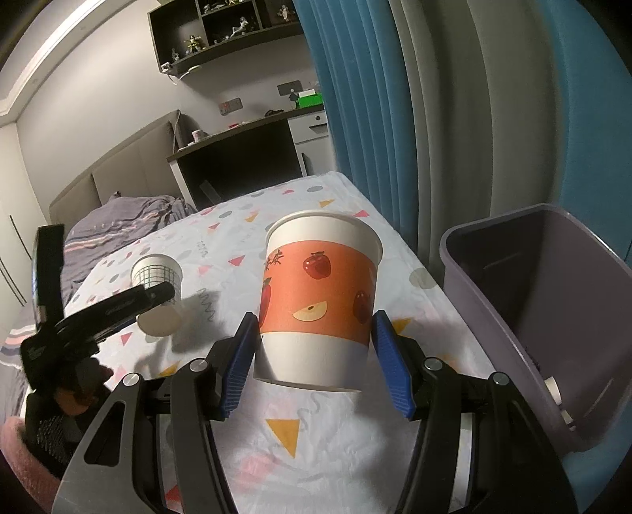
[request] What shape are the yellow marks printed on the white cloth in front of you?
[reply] Triangles
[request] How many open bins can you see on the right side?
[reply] There is one open bin.
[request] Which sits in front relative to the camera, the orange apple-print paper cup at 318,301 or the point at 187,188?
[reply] orange apple-print paper cup at 318,301
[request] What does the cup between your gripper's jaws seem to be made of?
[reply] Paper
